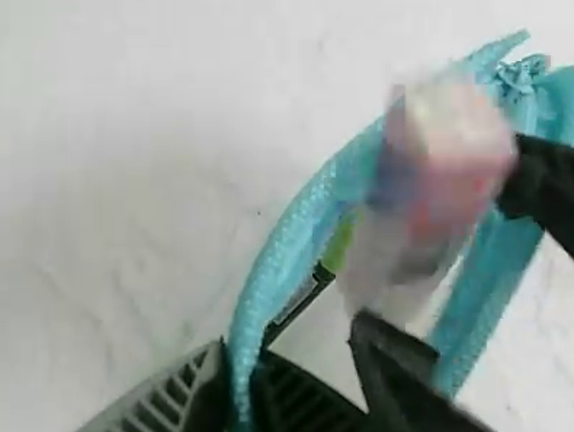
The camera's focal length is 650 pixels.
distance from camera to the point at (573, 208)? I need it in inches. Close to 4.9 inches.
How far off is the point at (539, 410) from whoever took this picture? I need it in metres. It's about 0.304 metres away.
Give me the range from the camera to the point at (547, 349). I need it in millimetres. Roughly 313 millimetres.
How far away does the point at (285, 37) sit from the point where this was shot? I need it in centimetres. Its depth is about 37.8 centimetres.
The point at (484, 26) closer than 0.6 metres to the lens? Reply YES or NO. YES
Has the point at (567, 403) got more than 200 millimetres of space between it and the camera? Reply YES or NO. YES
